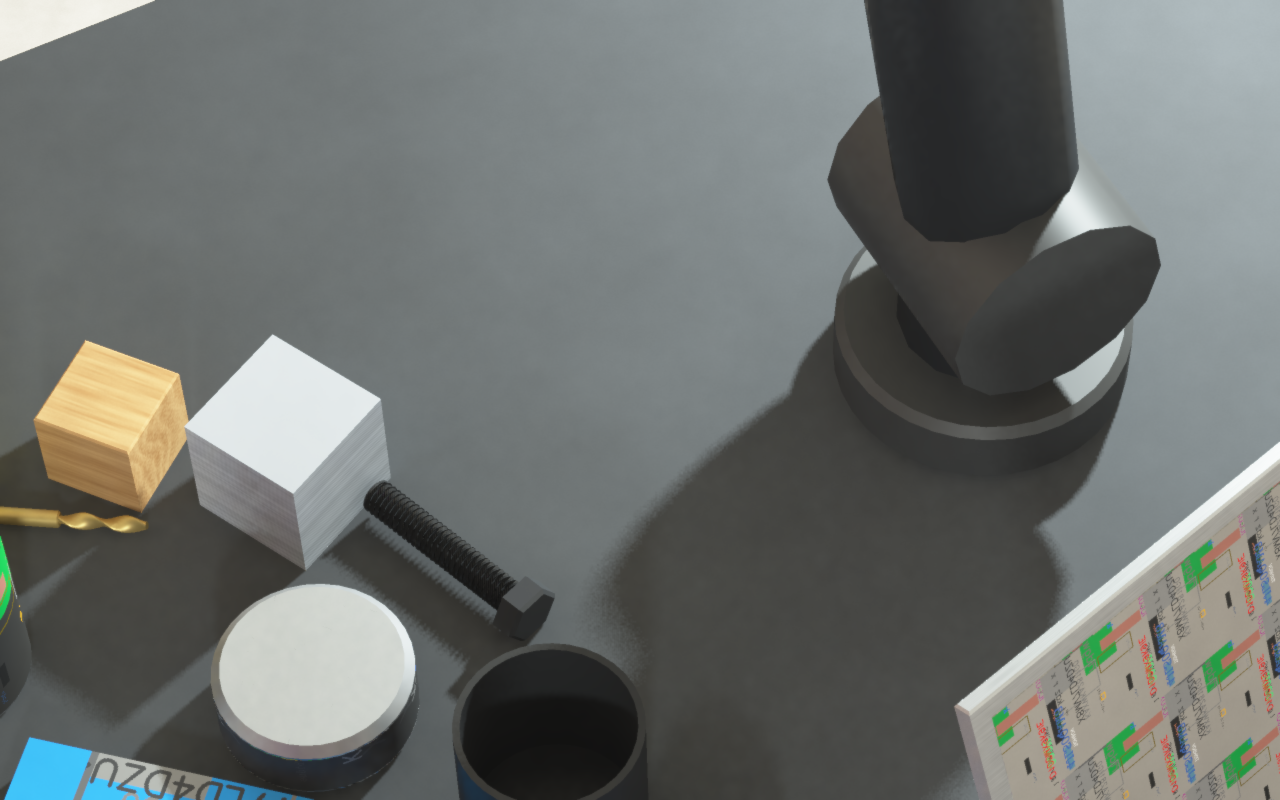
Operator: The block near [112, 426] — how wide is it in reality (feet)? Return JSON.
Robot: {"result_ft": 0.2}
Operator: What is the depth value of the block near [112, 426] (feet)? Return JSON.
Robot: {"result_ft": 5.4}
